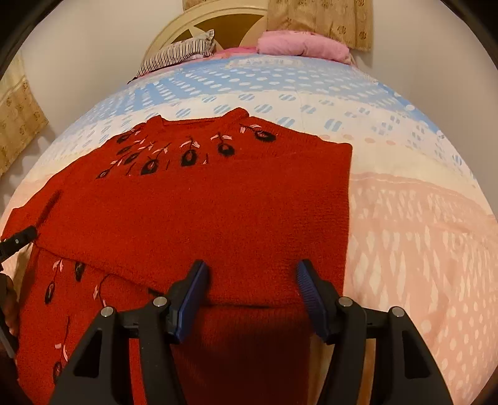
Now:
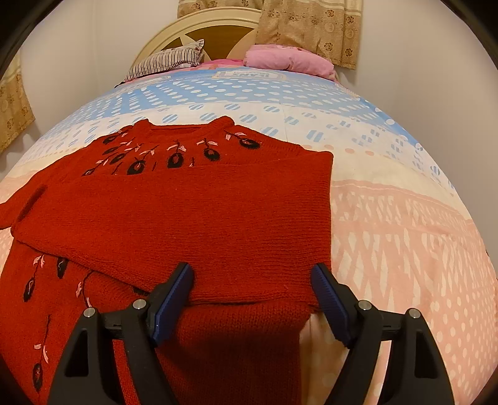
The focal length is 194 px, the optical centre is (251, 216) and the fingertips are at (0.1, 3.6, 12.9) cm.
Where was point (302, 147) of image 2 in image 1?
[319, 138]
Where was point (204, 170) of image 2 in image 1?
[218, 167]
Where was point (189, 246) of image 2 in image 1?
[202, 250]
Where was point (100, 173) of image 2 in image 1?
[114, 174]
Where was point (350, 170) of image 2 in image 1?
[370, 162]
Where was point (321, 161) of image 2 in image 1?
[339, 154]
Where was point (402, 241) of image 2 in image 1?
[422, 240]
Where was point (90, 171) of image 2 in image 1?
[104, 173]
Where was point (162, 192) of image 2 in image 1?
[176, 192]
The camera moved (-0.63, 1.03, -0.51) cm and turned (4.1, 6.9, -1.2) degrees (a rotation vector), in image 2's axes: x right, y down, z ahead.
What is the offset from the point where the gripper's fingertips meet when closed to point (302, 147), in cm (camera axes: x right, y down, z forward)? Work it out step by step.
Match in image 1: (319, 138)
Lens distortion: too large to triangulate
Depth by eye ~ 22.8 cm
Right of the camera ~ 6.4 cm
Down from the camera ~ -8.7 cm
Offset = (right, down, depth) - fingertips = (6.4, -8.7, 22.8) - (0.1, 3.6, 12.9) = (6.3, -12.3, 9.9) cm
If I closed now, would that point be between the fingertips? no
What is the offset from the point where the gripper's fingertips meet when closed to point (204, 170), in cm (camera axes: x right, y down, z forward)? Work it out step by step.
Match in image 1: (218, 167)
Lens distortion: too large to triangulate
Depth by eye ~ 18.3 cm
Right of the camera ~ -4.6 cm
Down from the camera ~ -4.5 cm
Offset = (right, down, depth) - fingertips = (-4.6, -4.5, 18.3) - (0.1, 3.6, 12.9) = (-4.7, -8.1, 5.4) cm
If I closed now, would that point be between the fingertips? no
